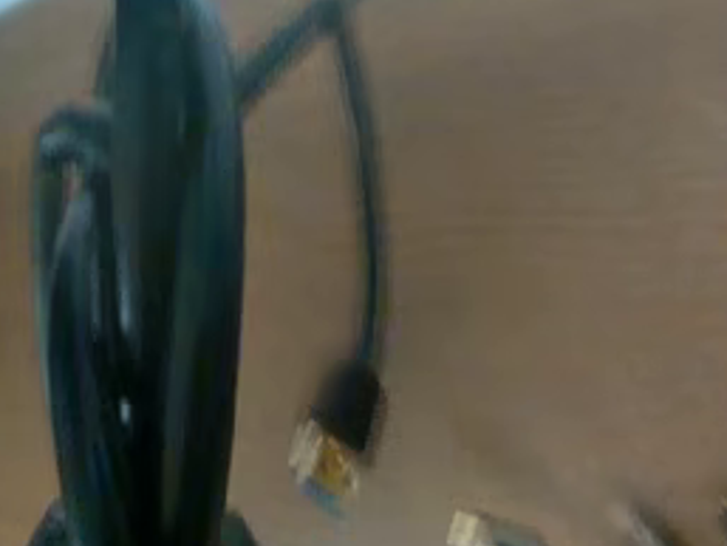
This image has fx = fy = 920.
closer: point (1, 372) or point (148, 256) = Point (148, 256)
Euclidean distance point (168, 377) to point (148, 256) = 1.1 cm
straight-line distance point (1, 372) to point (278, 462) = 27.6 cm
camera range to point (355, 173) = 44.7 cm
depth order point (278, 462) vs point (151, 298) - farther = Point (278, 462)
